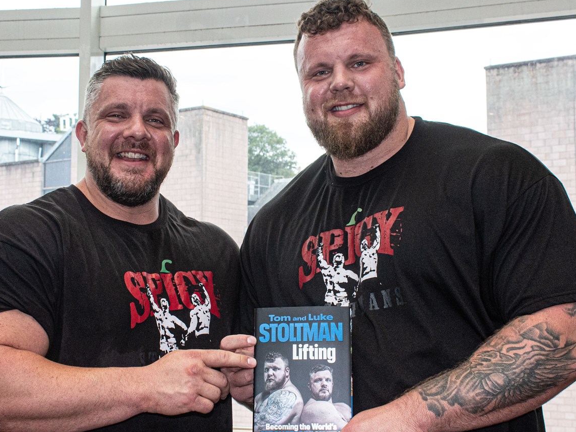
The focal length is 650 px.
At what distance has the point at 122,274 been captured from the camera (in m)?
2.25

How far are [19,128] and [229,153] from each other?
148 cm

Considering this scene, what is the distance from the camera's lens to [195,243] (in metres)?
2.56

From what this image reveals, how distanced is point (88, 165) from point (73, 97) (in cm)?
213

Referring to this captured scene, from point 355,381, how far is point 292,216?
657mm

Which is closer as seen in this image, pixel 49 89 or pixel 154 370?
pixel 154 370

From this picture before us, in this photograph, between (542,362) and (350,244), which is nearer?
(542,362)

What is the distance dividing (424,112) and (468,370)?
2.40 m

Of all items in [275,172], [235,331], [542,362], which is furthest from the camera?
[275,172]

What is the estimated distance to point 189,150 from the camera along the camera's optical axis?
4345 mm

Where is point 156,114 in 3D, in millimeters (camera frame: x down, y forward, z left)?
(-391, 2518, 507)

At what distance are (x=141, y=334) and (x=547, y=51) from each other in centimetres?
296

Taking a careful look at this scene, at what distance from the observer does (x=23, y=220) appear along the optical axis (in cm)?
214

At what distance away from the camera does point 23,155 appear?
4.38m

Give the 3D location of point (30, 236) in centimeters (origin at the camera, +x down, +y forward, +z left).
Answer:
(7, 209, 84)

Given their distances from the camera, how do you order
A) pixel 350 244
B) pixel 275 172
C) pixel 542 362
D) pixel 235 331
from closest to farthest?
pixel 542 362 → pixel 350 244 → pixel 235 331 → pixel 275 172

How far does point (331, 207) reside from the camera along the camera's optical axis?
7.39 ft

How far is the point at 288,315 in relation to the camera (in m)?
1.96

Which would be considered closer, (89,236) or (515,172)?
(515,172)

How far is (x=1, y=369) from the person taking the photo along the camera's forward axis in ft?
6.07

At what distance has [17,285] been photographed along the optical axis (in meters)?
2.00

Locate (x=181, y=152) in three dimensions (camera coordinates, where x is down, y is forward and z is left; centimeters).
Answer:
(-43, 438, 72)

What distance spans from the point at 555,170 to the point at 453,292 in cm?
222
